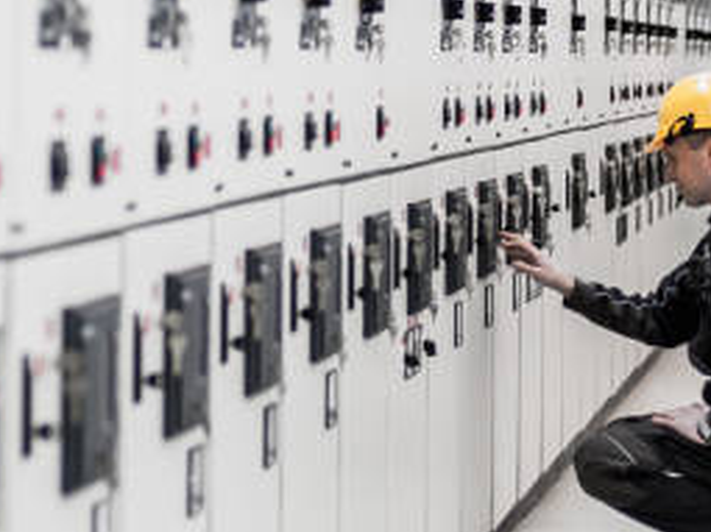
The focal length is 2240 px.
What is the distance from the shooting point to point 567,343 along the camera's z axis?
340 inches

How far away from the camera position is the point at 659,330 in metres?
6.92

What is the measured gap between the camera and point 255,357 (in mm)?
4303

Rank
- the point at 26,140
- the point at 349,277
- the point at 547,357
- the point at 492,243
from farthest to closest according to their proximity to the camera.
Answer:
the point at 547,357, the point at 492,243, the point at 349,277, the point at 26,140

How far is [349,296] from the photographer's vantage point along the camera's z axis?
5178 mm

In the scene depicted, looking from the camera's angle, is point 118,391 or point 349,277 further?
point 349,277

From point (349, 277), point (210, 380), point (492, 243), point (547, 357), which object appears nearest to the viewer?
point (210, 380)

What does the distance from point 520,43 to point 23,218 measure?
4.45 metres

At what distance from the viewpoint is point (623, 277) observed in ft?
33.3

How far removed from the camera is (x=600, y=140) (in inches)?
362

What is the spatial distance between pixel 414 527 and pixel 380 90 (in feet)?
4.06

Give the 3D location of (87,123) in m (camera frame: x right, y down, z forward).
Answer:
(-0.40, -0.21, 3.34)

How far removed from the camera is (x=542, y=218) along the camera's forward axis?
25.3ft

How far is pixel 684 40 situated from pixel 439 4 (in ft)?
21.8

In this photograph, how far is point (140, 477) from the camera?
368 cm

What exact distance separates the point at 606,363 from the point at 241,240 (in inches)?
231

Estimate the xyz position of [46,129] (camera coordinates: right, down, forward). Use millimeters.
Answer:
(-441, -195, 3172)

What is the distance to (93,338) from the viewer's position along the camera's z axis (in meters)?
3.32

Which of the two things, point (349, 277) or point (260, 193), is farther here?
point (349, 277)

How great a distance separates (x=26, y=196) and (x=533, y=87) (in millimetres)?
4706

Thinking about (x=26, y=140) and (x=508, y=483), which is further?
(x=508, y=483)

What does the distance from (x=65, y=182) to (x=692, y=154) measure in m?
3.78

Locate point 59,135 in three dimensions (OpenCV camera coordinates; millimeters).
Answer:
(-428, -191, 3230)
